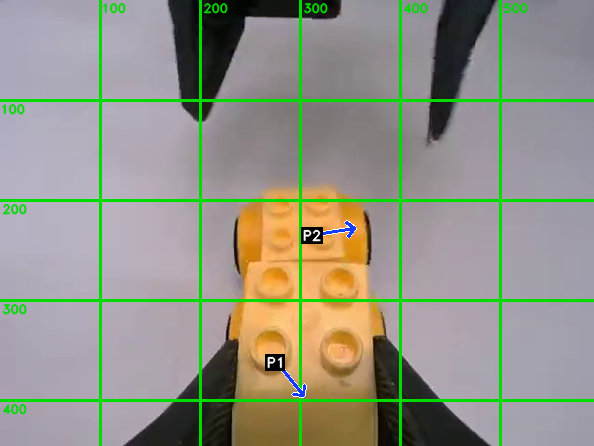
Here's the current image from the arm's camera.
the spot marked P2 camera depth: 0.131 m
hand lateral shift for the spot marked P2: right 0.017 m
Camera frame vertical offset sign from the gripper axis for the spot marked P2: up
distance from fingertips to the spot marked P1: 0.014 m
